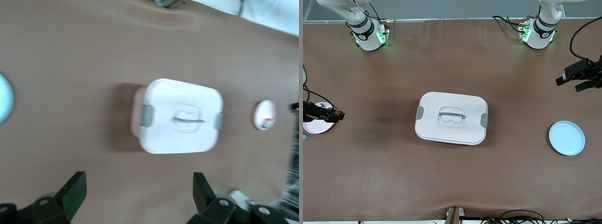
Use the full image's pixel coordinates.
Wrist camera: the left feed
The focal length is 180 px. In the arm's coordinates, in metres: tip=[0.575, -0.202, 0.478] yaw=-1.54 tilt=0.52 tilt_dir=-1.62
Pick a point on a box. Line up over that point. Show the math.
Box: pixel (180, 116)
Spot straight below the gripper: (72, 118)
Offset right in the picture ≈ 0.309 m
Offset up in the picture ≈ -0.004 m
Picture right, in the arm's axes = (cos(yaw), sin(yaw)) = (cos(-1.54), sin(-1.54)) = (0.031, -1.000)
Picture up, in the arm's axes = (-sin(yaw), cos(yaw)) = (1.000, 0.031)
Move = offset right · picture right + offset up · picture up = 0.309 · (0.031, -1.000) + (-0.004) · (1.000, 0.031) = (0.006, -0.309) m
New position = tip + move = (0.575, -0.202) + (0.006, -0.309) = (0.581, -0.511) m
Distance to move = √(0.006² + (-0.309)²) = 0.309 m
Already lined up (within 0.02 m)? 0.309 ≥ 0.02, so no
